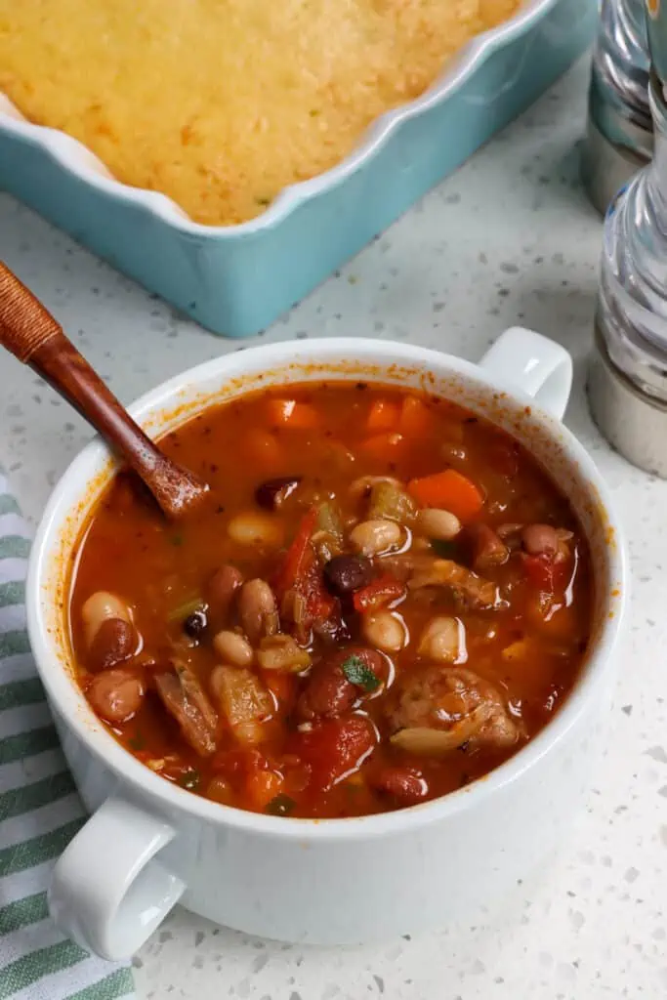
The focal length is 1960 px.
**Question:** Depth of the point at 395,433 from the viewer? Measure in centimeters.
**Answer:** 47.2 cm.

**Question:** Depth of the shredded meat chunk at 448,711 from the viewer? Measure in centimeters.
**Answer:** 40.8 cm.

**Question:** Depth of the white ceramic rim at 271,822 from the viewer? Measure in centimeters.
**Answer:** 38.5 cm.

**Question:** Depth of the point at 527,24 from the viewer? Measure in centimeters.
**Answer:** 56.3 cm.

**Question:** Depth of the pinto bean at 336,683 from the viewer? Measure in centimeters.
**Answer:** 41.5 cm.

